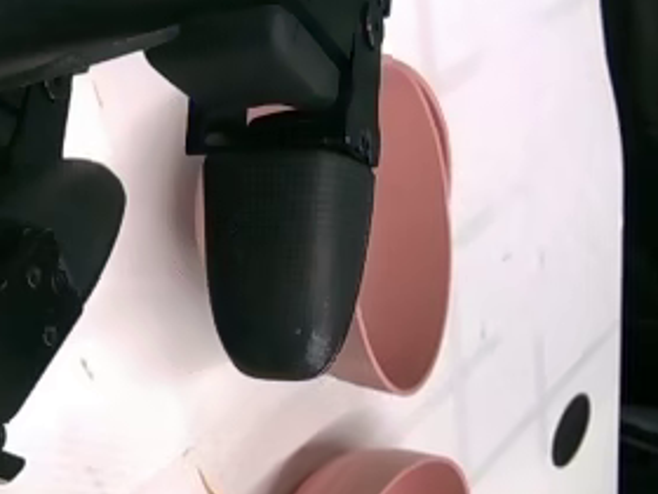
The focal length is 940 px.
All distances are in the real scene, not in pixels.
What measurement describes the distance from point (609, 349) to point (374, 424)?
31.8 cm

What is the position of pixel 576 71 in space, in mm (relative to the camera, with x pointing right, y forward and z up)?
(153, 593, 109)

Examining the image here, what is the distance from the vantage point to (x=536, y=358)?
2.133 feet

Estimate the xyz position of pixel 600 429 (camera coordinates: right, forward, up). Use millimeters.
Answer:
(220, 780, -149)

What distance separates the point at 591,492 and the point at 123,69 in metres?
0.625

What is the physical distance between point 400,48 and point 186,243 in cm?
15.0

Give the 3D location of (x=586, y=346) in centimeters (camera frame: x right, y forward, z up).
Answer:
(19.1, 71.3, -7.5)

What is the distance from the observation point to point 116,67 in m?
0.316

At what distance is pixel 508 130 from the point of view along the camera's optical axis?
1.782 ft

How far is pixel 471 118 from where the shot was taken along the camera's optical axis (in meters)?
0.508

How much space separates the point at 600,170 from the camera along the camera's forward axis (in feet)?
2.152

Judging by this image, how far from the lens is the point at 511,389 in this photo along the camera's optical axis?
24.85 inches

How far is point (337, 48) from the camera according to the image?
13.0cm

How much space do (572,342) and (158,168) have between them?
433mm

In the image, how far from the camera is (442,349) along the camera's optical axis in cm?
54.5

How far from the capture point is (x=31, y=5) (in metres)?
0.074
